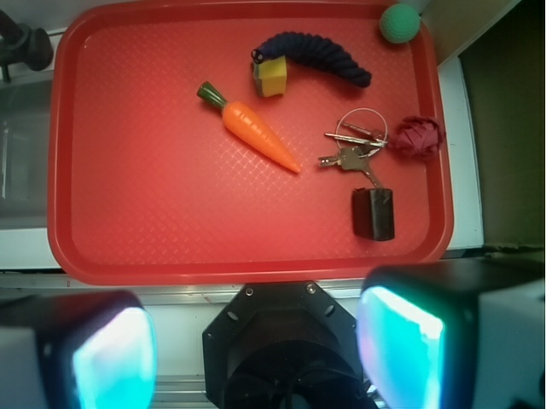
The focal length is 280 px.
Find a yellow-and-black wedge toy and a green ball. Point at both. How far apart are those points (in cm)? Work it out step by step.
Yellow-and-black wedge toy: pixel (270, 77), depth ≈ 27.0 cm
Green ball: pixel (398, 22), depth ≈ 27.4 cm
Gap across the image ≈ 14.9 cm
Depth gap = 27.4 − 27.0 = 0.4 cm
Straight-line distance = √(gap across the image² + depth gap²) = √(14.9² + 0.4²) = 14.9 cm
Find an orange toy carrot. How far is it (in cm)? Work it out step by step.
Pixel: (251, 128)
Edge pixels: (200, 88), (300, 167)
Size in the image = √((300 − 200)² + (167 − 88)²) = 127 px
True size ≈ 12.6 cm
Distance from the camera = focal length × true size ÷ size in the image = 280 × 12.6 ÷ 127 = 27.8 cm
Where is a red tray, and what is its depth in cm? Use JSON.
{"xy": [136, 213], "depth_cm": 28.1}
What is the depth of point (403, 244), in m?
0.29
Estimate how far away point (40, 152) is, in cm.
28.7
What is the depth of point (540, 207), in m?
0.23
